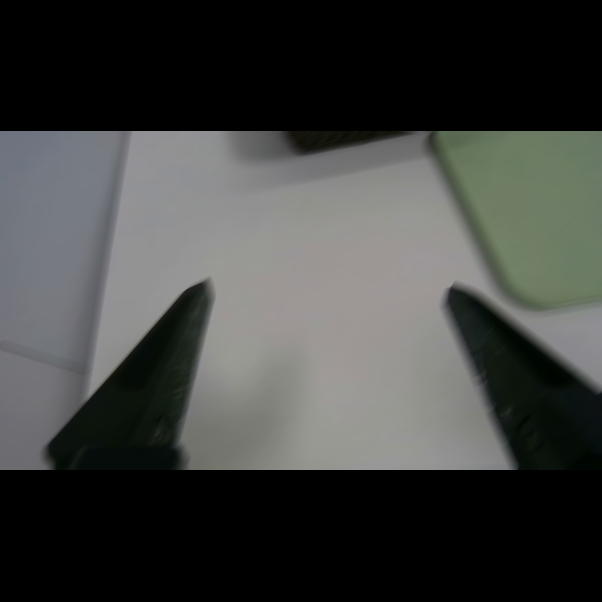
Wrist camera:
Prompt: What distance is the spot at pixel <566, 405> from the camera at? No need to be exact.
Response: 7 centimeters

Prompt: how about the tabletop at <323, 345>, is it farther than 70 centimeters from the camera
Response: no

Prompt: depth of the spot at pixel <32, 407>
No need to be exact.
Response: 27 centimeters

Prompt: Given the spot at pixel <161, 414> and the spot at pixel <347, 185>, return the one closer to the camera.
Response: the spot at pixel <161, 414>

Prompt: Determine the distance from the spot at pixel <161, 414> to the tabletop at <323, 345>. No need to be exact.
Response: 23 centimeters

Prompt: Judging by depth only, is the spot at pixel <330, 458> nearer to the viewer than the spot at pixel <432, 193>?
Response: yes

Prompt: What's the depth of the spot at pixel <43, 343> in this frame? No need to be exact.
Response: 29 centimeters

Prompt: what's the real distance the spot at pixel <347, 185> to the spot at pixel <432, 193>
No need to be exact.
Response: 10 centimeters

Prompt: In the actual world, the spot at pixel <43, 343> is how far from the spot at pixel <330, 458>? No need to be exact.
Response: 28 centimeters

